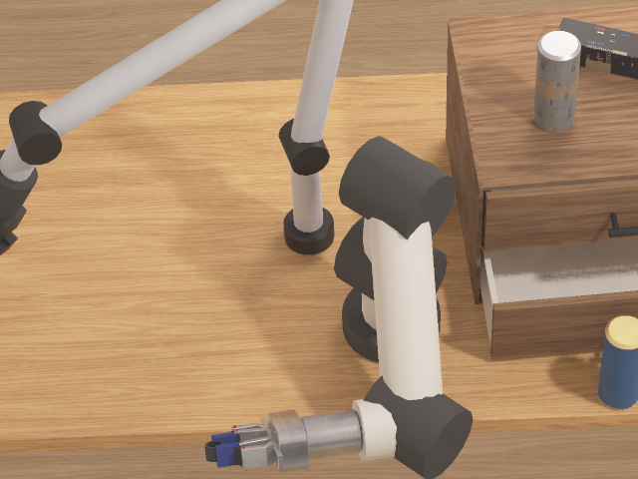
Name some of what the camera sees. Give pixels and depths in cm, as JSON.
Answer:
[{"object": "can", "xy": [619, 363], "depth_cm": 250.5}]

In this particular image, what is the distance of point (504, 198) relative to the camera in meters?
2.524

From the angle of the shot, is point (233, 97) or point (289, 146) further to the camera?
point (233, 97)

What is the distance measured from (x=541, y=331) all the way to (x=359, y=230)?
27.1 centimetres

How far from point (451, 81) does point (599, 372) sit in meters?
0.449

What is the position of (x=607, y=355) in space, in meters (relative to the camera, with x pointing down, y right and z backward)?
(0.144, 0.359, -2.511)

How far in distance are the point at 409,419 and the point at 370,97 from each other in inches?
26.39

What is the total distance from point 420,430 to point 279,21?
213.5 centimetres

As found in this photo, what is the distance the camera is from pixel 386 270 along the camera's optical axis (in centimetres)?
246.1

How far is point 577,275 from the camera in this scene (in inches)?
106.90

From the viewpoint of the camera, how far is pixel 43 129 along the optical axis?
239.1 centimetres

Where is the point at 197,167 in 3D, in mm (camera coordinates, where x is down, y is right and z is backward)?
(-103, -173, -2880)

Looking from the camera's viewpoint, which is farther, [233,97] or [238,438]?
[233,97]

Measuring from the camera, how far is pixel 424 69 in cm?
432.4

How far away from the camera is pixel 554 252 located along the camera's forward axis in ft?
8.998

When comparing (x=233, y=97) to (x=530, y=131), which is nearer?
(x=530, y=131)

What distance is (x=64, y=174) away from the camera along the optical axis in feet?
9.450

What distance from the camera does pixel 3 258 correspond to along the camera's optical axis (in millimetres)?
2781
